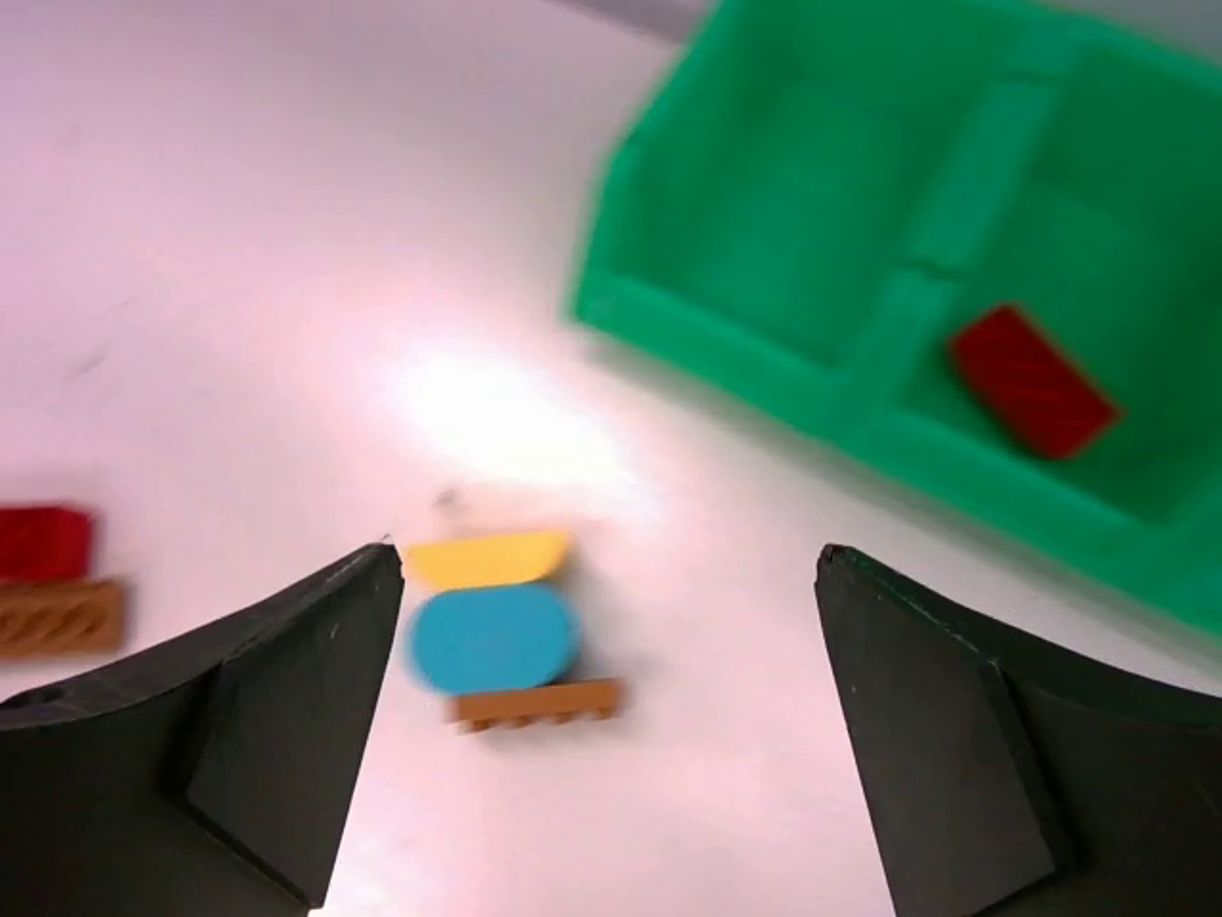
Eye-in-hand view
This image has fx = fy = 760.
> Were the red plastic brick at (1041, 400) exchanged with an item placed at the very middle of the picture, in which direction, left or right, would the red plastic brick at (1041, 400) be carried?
Left
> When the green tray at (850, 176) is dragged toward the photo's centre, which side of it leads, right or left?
Left
